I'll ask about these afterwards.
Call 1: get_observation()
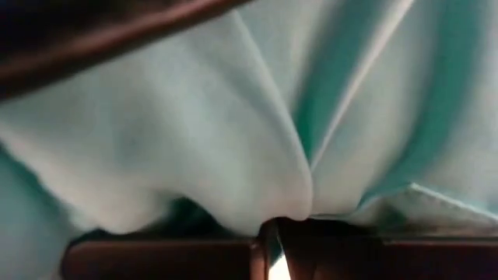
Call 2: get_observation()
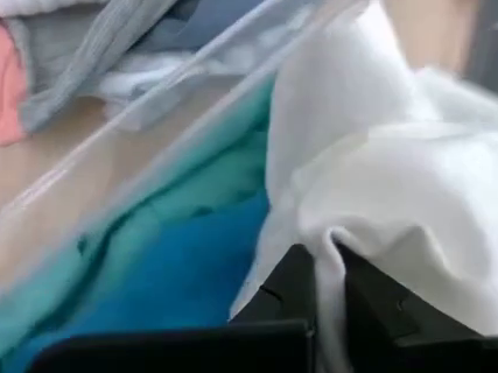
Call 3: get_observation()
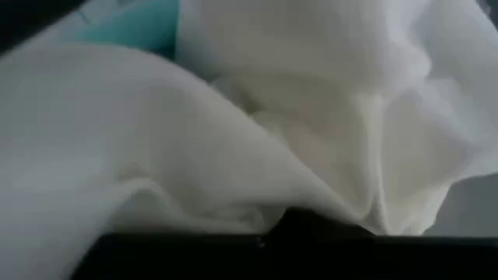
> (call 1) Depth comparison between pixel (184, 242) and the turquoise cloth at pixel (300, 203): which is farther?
The turquoise cloth at pixel (300, 203)
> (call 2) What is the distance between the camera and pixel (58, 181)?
22.3 centimetres
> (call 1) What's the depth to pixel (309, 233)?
6.4 centimetres
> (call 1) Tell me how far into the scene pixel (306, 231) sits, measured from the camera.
6.5 centimetres
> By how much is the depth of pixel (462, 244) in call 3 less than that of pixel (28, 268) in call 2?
18.7 centimetres
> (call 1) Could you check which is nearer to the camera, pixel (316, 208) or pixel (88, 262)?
Pixel (88, 262)
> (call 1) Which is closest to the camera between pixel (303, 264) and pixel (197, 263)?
Pixel (197, 263)
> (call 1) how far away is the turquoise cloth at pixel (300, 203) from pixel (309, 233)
0.8 centimetres
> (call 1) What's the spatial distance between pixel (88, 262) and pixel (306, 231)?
4.8 centimetres
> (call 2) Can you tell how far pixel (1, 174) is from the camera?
21.5 centimetres
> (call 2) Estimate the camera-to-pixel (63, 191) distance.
22.5 centimetres
